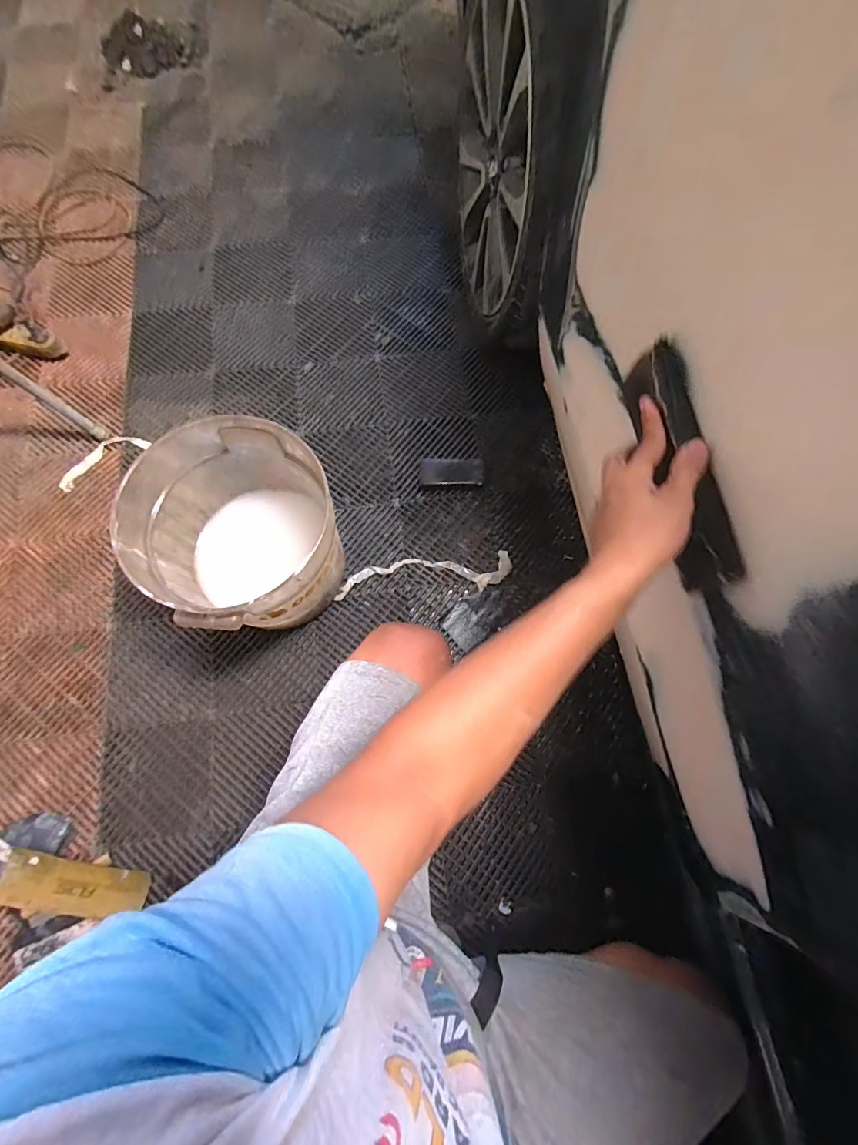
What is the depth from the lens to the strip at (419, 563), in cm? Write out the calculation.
Edge pixels: (344, 584), (512, 569)
Actual size parallel to the image plane ≈ 35.8 cm
Size in pixels = √((512 - 344)² + (584 - 569)²) = 169 px
Focal length ≈ 440 px
Distance from the camera = focal length · actual size / size in pixels = 440 · 35.8 / 169 = 93.2 cm
